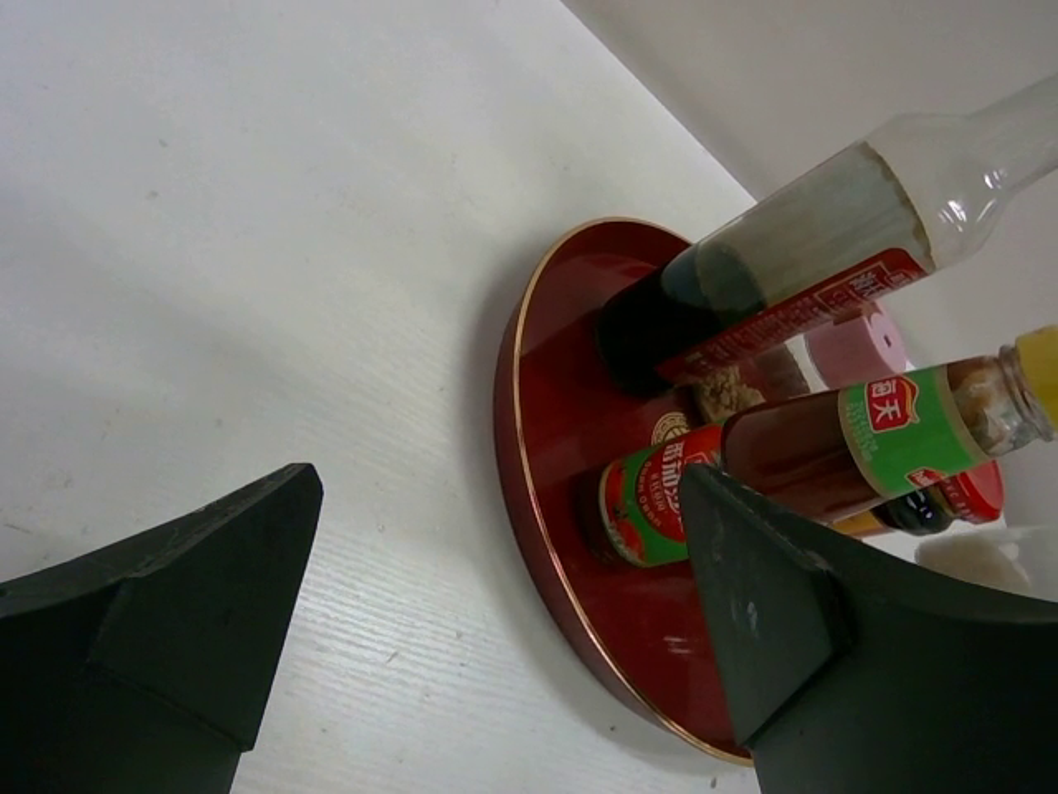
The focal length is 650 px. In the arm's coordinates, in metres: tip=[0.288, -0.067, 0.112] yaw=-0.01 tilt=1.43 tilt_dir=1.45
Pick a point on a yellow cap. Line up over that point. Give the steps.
Yellow cap: at (1037, 348)
Going straight down, the gripper lands at: (310, 568)
Gap right in the image ≈ 0.128 m
Gap up in the image ≈ 0.046 m
Image right, in the arm's axes = (cos(yaw), sin(yaw)) = (cos(-0.01), sin(-0.01)) = (1.000, -0.010)
Image up, in the arm's axes = (-sin(yaw), cos(yaw)) = (0.010, 1.000)
Move = gap right × image right + gap up × image up = 0.128 × (1.000, -0.010) + 0.046 × (0.010, 1.000) = (0.128, 0.045) m
Goal = tip + move = (0.288, -0.067) + (0.128, 0.045) = (0.416, -0.022) m
Distance to move = √(0.128² + 0.045²) = 0.136 m
Lined up already (within 0.02 m)? 0.136 ≥ 0.02, so no
